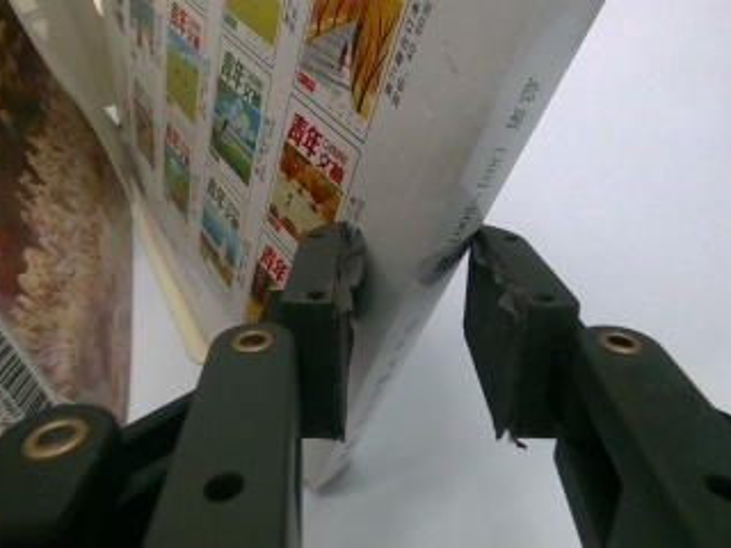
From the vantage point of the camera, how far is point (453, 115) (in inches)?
3.03

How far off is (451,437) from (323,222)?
9.3 cm

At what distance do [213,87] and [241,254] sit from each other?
0.047 metres

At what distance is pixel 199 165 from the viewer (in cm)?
16.1

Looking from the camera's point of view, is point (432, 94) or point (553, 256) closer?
point (432, 94)

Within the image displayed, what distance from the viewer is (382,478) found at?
0.155 metres

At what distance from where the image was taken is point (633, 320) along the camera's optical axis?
190 mm

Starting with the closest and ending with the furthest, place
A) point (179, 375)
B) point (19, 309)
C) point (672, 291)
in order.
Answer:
1. point (19, 309)
2. point (179, 375)
3. point (672, 291)

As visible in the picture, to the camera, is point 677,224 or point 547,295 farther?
point 677,224

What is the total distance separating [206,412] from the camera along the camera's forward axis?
0.061 metres

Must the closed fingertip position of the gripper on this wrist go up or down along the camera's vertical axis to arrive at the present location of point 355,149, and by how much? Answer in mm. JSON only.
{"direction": "up", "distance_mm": 25}

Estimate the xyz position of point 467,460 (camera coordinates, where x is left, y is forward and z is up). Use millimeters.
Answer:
(-33, 158, -60)

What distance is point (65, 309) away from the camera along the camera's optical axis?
5.73 inches

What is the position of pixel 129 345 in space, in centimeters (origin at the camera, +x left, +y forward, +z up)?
(8.6, 18.3, -2.6)

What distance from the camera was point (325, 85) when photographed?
9.6cm

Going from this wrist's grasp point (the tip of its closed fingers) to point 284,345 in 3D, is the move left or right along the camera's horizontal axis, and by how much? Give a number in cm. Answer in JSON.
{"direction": "left", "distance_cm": 2.4}

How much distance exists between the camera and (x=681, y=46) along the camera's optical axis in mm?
328

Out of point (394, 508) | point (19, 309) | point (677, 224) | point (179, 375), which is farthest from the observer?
point (677, 224)

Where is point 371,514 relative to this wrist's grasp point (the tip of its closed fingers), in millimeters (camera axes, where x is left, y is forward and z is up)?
(11, 37, -70)

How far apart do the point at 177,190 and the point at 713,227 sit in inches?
9.15

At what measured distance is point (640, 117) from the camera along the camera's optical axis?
276 millimetres

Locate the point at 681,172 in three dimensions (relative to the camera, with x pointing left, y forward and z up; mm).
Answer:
(-161, 247, 52)

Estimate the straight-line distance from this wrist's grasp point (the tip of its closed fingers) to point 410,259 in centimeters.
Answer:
2.2

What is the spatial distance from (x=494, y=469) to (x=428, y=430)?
24 millimetres

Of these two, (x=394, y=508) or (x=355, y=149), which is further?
(x=394, y=508)

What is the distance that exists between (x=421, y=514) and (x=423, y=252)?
98 mm
